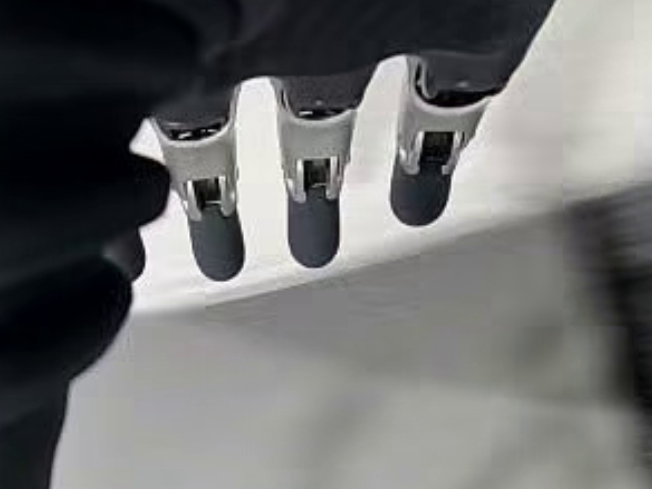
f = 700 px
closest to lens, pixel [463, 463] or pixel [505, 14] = pixel [505, 14]
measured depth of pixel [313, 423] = 59 cm
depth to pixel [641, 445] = 81 cm
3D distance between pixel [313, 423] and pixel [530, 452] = 26 cm
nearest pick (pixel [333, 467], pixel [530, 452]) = pixel [333, 467]
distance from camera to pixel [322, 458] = 59 cm
